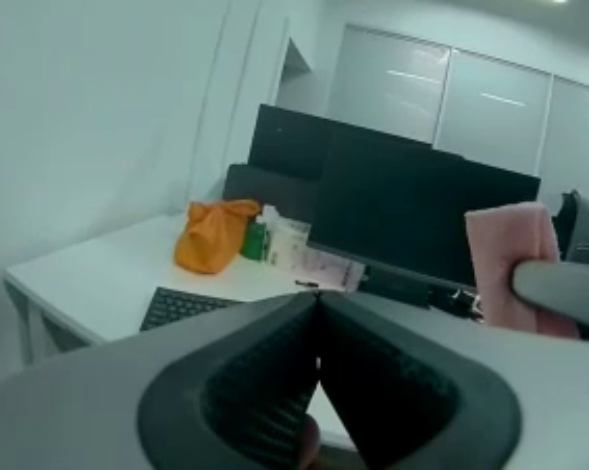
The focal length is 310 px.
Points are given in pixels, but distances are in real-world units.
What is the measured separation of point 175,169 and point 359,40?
257.9 centimetres

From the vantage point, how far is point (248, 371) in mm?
82

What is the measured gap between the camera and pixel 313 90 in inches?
116.01

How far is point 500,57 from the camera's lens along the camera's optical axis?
250.8 centimetres

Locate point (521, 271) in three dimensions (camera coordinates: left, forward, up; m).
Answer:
(-0.128, 0.161, -0.027)

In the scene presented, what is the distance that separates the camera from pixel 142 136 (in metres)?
0.88

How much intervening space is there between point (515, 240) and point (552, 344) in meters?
0.12

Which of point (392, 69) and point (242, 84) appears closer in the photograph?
point (242, 84)

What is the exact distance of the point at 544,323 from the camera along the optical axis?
0.503ft

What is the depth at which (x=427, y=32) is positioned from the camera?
101.14 inches

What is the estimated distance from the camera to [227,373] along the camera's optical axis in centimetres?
7.5

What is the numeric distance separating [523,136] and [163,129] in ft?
11.20

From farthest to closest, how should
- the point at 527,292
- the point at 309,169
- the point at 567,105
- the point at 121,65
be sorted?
the point at 567,105, the point at 309,169, the point at 121,65, the point at 527,292

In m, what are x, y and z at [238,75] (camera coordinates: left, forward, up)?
(0.284, 1.371, 0.753)

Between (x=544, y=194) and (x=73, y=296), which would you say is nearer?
(x=73, y=296)

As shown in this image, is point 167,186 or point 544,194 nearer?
point 167,186

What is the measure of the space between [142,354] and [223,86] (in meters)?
1.39

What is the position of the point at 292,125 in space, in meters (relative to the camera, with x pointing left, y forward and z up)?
(0.010, 1.005, 0.362)

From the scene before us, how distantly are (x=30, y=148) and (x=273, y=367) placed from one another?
0.73m

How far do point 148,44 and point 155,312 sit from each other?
2.320ft

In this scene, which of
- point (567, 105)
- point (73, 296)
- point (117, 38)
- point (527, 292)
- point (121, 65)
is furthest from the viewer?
point (567, 105)

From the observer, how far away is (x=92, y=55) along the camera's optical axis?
58.3 cm

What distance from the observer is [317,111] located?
3.01 m
